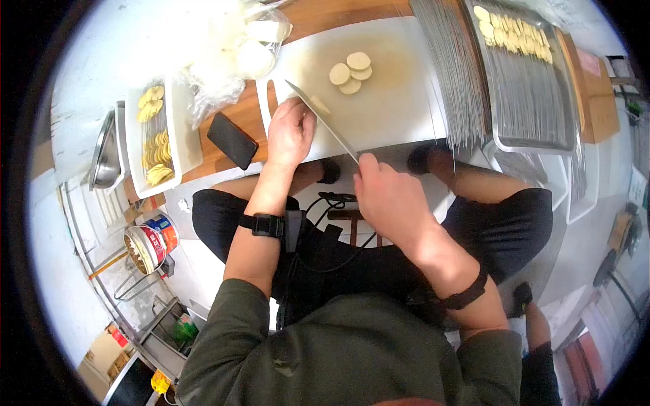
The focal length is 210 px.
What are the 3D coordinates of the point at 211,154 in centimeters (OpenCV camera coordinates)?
(-35.2, -12.8, 44.4)

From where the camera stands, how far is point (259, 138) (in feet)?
1.38

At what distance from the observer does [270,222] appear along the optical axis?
0.31m

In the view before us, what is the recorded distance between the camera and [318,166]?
62.6cm

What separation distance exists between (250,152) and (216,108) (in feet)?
0.52

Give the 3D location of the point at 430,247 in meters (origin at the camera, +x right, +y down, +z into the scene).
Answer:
(0.101, 0.053, 0.238)

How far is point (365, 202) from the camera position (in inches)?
10.20

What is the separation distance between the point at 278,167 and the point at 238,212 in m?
0.11

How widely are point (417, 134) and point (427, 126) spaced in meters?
0.03

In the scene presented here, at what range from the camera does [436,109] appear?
342 millimetres

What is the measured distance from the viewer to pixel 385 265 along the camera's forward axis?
34.1 centimetres

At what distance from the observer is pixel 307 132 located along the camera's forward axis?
0.33 m

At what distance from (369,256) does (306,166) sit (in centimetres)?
34.9

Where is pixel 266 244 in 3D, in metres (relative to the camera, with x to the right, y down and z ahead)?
(-0.128, 0.063, 0.306)

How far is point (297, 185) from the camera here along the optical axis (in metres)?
0.59

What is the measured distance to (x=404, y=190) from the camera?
25.0 cm
